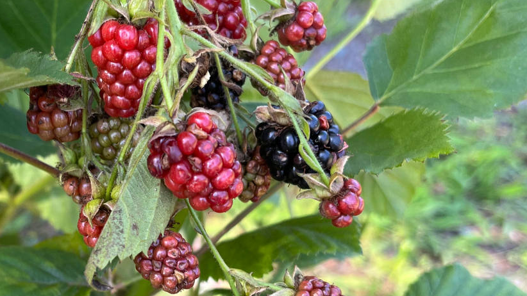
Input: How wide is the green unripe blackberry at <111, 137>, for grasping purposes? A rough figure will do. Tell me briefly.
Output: My estimate is 12 millimetres.
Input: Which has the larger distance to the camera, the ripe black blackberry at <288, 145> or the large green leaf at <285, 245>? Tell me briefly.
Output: The large green leaf is further.
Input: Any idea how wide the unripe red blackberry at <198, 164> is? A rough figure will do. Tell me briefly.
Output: I'd say 22 millimetres.
